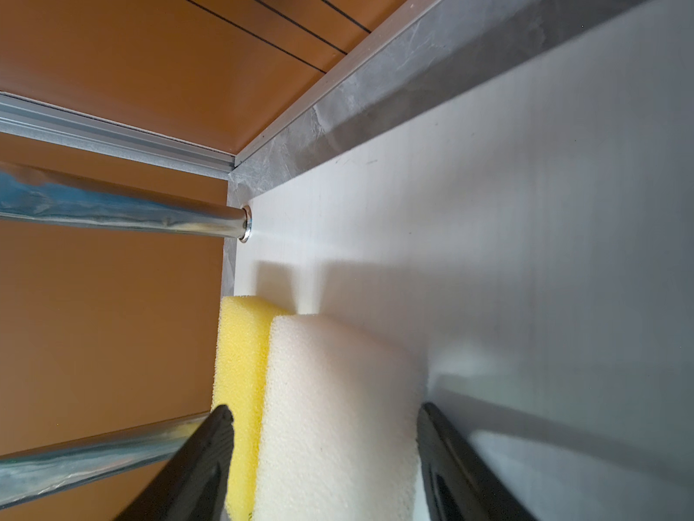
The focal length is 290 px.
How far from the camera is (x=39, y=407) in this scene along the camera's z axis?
1.371ft

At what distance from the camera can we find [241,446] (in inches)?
6.26

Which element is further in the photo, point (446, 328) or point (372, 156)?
point (372, 156)

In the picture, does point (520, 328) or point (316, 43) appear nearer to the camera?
point (520, 328)

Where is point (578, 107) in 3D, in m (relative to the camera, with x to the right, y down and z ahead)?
(0.055, -0.034, 0.074)

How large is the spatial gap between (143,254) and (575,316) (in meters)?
0.586

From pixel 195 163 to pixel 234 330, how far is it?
1.523 ft

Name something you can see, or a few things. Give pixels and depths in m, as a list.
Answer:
- cream-pink sponge [336,406]: 0.097 m

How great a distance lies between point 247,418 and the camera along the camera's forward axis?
0.514 ft

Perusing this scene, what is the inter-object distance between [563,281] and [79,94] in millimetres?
559

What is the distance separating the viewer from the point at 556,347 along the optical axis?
74 millimetres

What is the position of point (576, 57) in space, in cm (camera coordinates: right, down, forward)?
(5.5, -4.6, 7.4)

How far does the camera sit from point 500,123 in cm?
8.7

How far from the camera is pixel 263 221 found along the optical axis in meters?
0.222

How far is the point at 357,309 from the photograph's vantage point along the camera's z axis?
13.2cm

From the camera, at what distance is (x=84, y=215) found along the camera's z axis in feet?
0.595

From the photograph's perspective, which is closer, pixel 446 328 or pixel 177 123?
pixel 446 328

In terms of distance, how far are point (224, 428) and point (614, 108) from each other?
126mm
